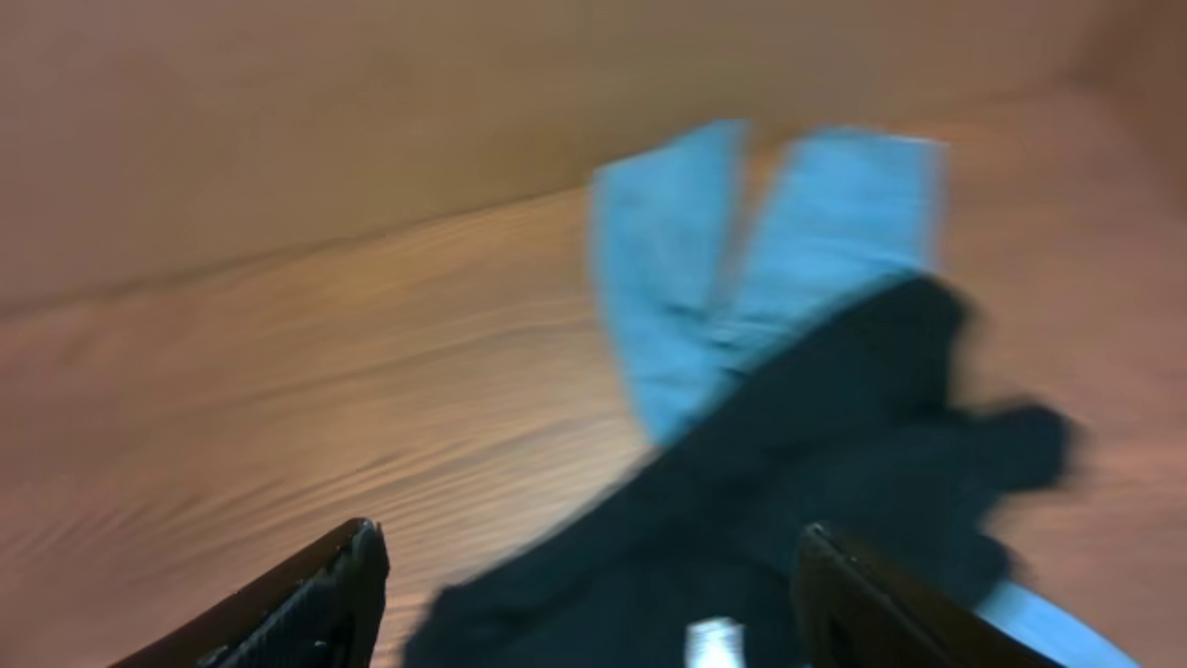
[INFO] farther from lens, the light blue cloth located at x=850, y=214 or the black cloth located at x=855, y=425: light blue cloth
